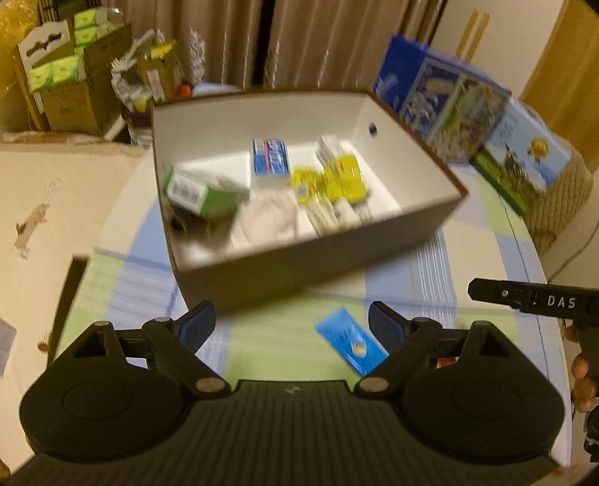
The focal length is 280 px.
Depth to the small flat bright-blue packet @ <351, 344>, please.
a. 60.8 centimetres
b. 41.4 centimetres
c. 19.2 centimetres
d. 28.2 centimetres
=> d
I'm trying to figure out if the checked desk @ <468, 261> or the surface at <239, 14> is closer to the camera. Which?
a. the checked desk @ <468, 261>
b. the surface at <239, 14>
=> a
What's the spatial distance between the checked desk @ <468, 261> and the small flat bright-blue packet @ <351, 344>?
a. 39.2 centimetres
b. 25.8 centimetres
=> b
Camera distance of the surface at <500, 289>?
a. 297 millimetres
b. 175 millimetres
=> b
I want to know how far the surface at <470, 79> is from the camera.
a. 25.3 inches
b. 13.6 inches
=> b
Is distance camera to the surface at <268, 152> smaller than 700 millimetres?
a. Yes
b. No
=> a
